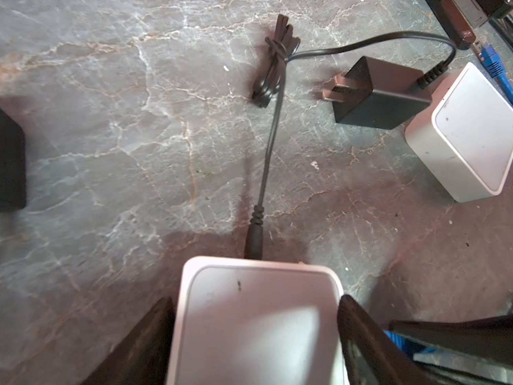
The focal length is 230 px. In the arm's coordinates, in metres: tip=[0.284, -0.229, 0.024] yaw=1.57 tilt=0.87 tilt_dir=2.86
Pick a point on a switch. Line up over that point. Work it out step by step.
Switch: pixel (260, 344)
Going straight down, the gripper lands at: (254, 311)
Gap right in the picture: about 0.001 m
Gap up in the picture: about -0.010 m
Picture right, in the arm's axes = (cos(yaw), sin(yaw)) = (cos(1.57), sin(1.57)) = (0.001, 1.000)
Picture up, in the arm's axes = (-sin(yaw), cos(yaw)) = (-1.000, 0.001)
Move = gap right * picture right + gap up * picture up = 0.001 * (0.001, 1.000) + (-0.010) * (-1.000, 0.001) = (0.010, 0.001) m
Goal = tip + move = (0.284, -0.229) + (0.010, 0.001) = (0.294, -0.228) m
Distance to move = sqrt(0.010^2 + 0.001^2) = 0.010 m
Lined up to begin with (within 0.02 m)? 0.010 < 0.02, so yes
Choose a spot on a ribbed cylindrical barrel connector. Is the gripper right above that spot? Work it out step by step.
Ribbed cylindrical barrel connector: pixel (254, 244)
Going straight down, the gripper lands at: (254, 311)
Gap right in the picture: about 0.004 m
Gap up in the picture: about 0.026 m
Picture right, in the arm's axes = (cos(yaw), sin(yaw)) = (cos(1.57), sin(1.57)) = (0.001, 1.000)
Picture up, in the arm's axes = (-sin(yaw), cos(yaw)) = (-1.000, 0.001)
Move = gap right * picture right + gap up * picture up = 0.004 * (0.001, 1.000) + 0.026 * (-1.000, 0.001) = (-0.026, 0.004) m
Goal = tip + move = (0.284, -0.229) + (-0.026, 0.004) = (0.258, -0.225) m
Distance to move = sqrt((-0.026)^2 + 0.004^2) = 0.026 m
Lined up (within 0.02 m)? 0.026 >= 0.02, so no
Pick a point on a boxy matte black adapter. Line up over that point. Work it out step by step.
Boxy matte black adapter: pixel (382, 95)
Going straight down, the gripper lands at: (254, 311)
Gap right in the picture: about 0.073 m
Gap up in the picture: about 0.103 m
Picture right, in the arm's axes = (cos(yaw), sin(yaw)) = (cos(1.57), sin(1.57)) = (0.001, 1.000)
Picture up, in the arm's axes = (-sin(yaw), cos(yaw)) = (-1.000, 0.001)
Move = gap right * picture right + gap up * picture up = 0.073 * (0.001, 1.000) + 0.103 * (-1.000, 0.001) = (-0.103, 0.073) m
Goal = tip + move = (0.284, -0.229) + (-0.103, 0.073) = (0.181, -0.156) m
Distance to move = sqrt((-0.103)^2 + 0.073^2) = 0.126 m
Lined up to begin with (within 0.02 m)? 0.126 >= 0.02, so no
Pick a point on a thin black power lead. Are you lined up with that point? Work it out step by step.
Thin black power lead: pixel (268, 151)
Going straight down, the gripper lands at: (254, 311)
Gap right in the picture: about 0.014 m
Gap up in the picture: about 0.076 m
Picture right, in the arm's axes = (cos(yaw), sin(yaw)) = (cos(1.57), sin(1.57)) = (0.001, 1.000)
Picture up, in the arm's axes = (-sin(yaw), cos(yaw)) = (-1.000, 0.001)
Move = gap right * picture right + gap up * picture up = 0.014 * (0.001, 1.000) + 0.076 * (-1.000, 0.001) = (-0.076, 0.014) m
Goal = tip + move = (0.284, -0.229) + (-0.076, 0.014) = (0.208, -0.215) m
Distance to move = sqrt((-0.076)^2 + 0.014^2) = 0.077 m
Lined up (within 0.02 m)? 0.077 >= 0.02, so no
